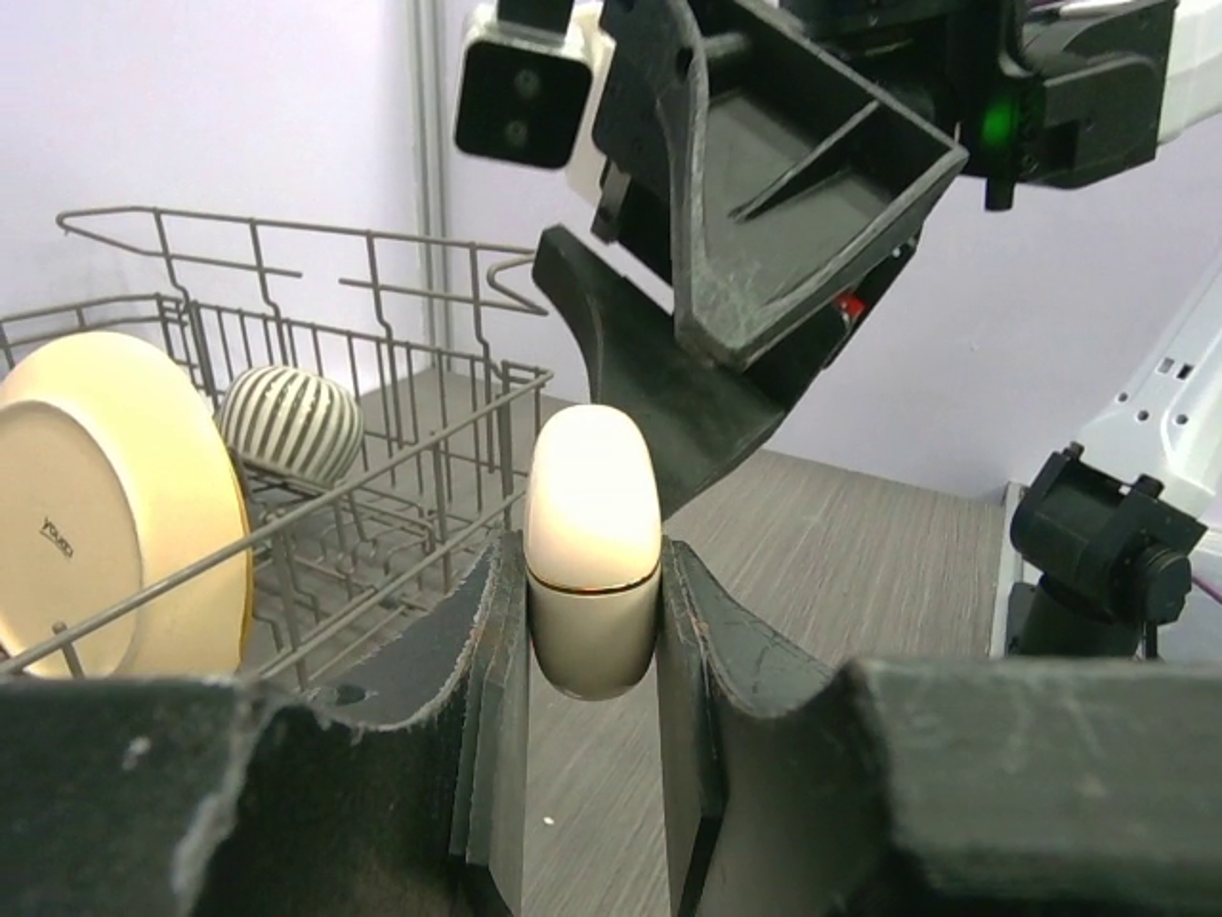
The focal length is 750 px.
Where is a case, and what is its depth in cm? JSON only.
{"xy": [594, 545], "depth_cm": 11.3}
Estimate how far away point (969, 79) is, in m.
0.26
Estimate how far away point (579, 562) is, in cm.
11.3
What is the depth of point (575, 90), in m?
0.24
